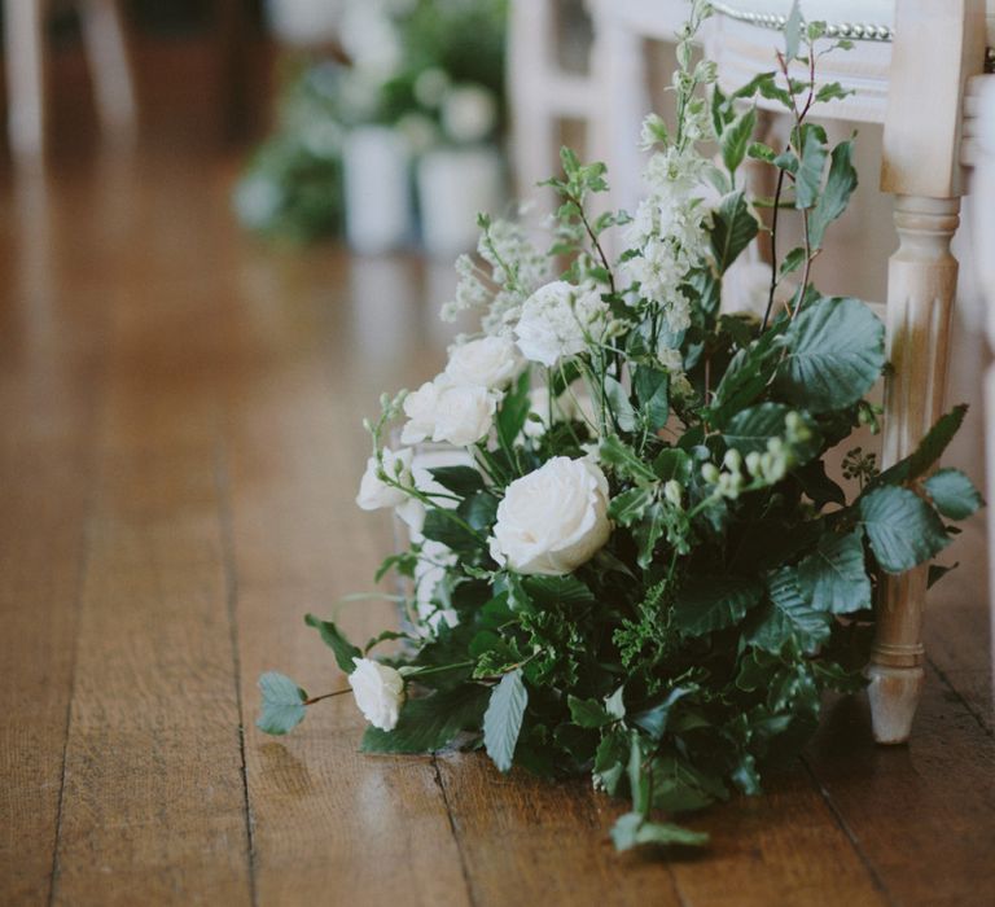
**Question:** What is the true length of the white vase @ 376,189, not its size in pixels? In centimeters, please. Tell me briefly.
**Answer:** 17 cm end to end.

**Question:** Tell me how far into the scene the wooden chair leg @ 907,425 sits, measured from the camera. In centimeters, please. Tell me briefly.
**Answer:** Approximately 140 cm.

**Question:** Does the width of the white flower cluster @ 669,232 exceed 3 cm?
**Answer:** Yes.

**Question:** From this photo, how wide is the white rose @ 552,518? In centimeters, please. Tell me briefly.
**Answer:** 8 cm or so.

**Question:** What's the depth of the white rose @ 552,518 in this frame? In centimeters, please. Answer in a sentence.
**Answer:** The depth is 137 cm.

